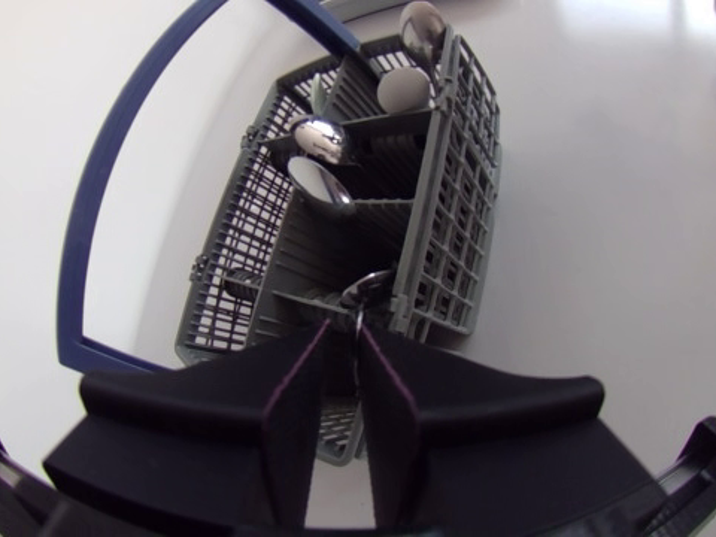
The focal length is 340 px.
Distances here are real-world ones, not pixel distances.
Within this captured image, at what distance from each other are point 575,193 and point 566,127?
0.058 meters

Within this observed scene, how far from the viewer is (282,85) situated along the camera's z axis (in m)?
0.230

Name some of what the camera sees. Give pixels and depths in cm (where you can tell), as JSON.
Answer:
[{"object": "grey lattice basket", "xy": [454, 224], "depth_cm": 14.7}, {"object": "silver metal utensil handle", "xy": [364, 288]}]

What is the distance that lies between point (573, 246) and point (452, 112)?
0.125m

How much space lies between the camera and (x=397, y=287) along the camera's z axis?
0.393 ft

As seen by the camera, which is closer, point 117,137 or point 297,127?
point 117,137

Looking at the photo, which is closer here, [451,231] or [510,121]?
[451,231]

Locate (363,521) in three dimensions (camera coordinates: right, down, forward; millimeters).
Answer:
(7, 195, 207)

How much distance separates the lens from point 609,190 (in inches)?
7.12

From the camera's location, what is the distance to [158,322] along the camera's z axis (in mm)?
470

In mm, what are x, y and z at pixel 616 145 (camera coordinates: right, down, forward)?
(191, -84, 181)

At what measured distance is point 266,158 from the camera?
0.759 ft

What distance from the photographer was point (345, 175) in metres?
0.189

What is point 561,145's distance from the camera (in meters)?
0.208

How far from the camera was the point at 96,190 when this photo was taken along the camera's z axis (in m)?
0.089

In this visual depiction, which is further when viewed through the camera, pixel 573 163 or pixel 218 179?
pixel 218 179

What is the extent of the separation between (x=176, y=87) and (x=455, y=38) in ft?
2.006

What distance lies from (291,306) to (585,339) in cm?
17.5
